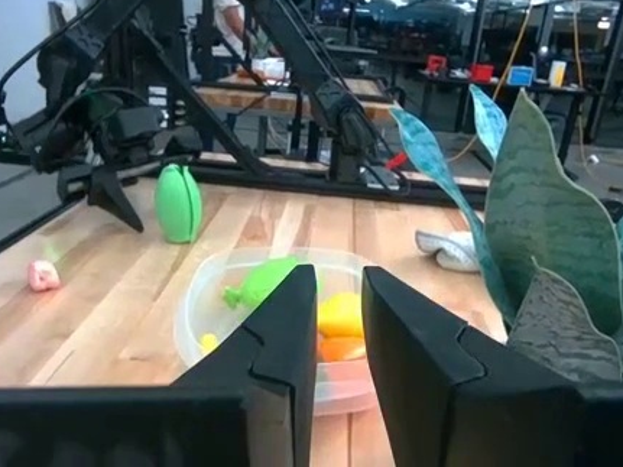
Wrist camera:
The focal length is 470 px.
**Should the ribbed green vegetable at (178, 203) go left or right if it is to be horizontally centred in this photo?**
right

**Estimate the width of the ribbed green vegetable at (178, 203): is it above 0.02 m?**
Yes

